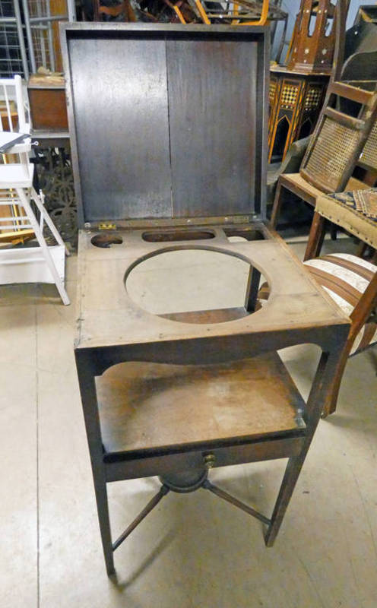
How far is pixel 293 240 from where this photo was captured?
9.27ft

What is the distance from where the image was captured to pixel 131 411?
883 millimetres

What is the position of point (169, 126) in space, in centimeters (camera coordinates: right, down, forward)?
(-5, -44, 103)

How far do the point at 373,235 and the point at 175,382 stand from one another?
0.86m

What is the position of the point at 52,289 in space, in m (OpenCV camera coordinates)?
(-0.72, -0.07, 2.20)

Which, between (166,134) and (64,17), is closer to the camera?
(166,134)

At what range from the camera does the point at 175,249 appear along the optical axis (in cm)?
97

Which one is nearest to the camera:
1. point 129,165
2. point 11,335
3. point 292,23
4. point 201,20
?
point 129,165

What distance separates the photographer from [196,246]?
97 cm

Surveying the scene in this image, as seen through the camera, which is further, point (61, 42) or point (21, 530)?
point (21, 530)

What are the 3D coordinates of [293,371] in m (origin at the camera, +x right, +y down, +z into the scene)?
(0.44, 0.28, 1.73)

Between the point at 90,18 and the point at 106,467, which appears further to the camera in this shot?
the point at 90,18

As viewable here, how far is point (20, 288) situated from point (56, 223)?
21.0 inches

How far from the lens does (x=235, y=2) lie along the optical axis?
282cm

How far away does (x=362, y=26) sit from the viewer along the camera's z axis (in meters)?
2.82

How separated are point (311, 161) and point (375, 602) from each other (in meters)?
2.02

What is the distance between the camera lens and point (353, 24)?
305cm

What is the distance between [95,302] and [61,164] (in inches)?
75.0

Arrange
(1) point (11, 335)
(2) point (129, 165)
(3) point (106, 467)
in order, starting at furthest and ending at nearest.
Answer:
(1) point (11, 335) > (2) point (129, 165) > (3) point (106, 467)

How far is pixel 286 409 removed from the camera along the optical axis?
0.90 metres

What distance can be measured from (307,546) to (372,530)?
203 mm

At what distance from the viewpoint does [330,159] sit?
2156 mm

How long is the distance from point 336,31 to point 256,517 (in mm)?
2499
